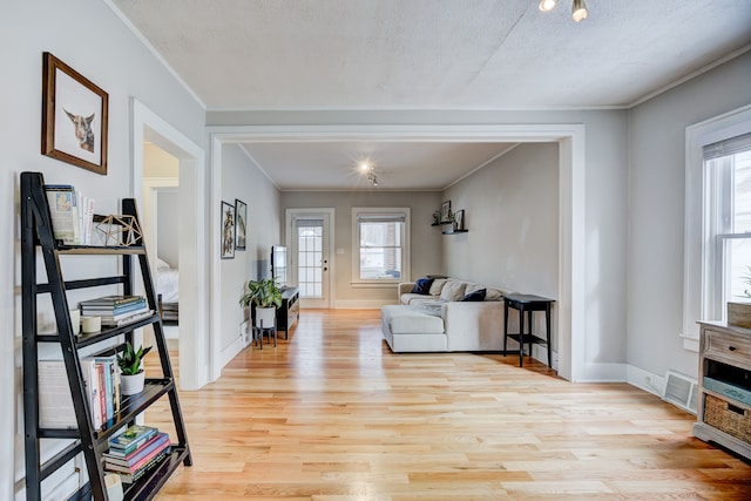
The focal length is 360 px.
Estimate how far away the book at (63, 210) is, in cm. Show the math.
Opposite edges: (59, 184), (63, 243)
True size ≈ 22.8 cm
Size in pixels = √((63 − 59)² + (243 − 184)²) = 59 px
Depth = focal length × true size ÷ size in pixels = 360 × 22.8 ÷ 59 = 139.1 cm
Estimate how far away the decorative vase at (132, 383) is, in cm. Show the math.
Opposite edges: (143, 371), (122, 395)
True size ≈ 15.8 cm
Size in pixels = √((143 − 122)² + (395 − 371)²) = 32 px
Depth = focal length × true size ÷ size in pixels = 360 × 15.8 ÷ 32 = 177.8 cm
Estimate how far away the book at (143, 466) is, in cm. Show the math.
Opposite edges: (120, 478), (171, 450)
True size ≈ 28.6 cm
Size in pixels = √((171 − 120)² + (478 − 450)²) = 58 px
Depth = focal length × true size ÷ size in pixels = 360 × 28.6 ÷ 58 = 177.5 cm
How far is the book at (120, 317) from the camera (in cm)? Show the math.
Opposite edges: (84, 312), (148, 307)
True size ≈ 29.3 cm
Size in pixels = √((148 − 84)² + (312 − 307)²) = 64 px
Depth = focal length × true size ÷ size in pixels = 360 × 29.3 ÷ 64 = 164.8 cm
